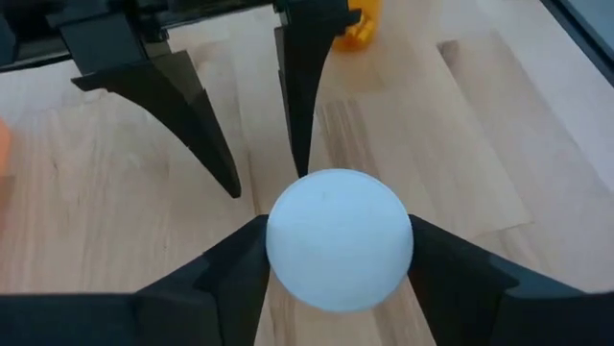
Would the bottle seen at 355,41 have a smaller row number than the white cap seen at 340,236 in an image array where row 0 is the top? Yes
If you ran a tape measure from the lens to each object, which of the white cap seen at 340,236 or the bottle seen at 355,41 would give the smaller reading? The white cap
